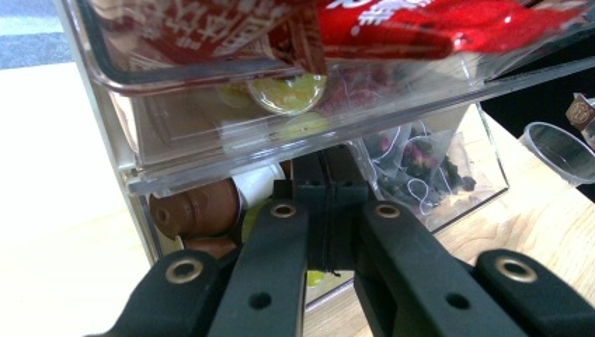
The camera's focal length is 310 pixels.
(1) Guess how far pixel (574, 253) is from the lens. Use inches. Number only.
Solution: 12.8
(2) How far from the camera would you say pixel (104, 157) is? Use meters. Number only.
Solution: 0.266
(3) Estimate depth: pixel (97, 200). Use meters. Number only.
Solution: 0.242
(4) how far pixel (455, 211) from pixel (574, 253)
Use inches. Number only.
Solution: 8.3
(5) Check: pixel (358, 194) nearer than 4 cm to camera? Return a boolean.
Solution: false
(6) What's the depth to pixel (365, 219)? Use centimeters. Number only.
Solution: 7.6
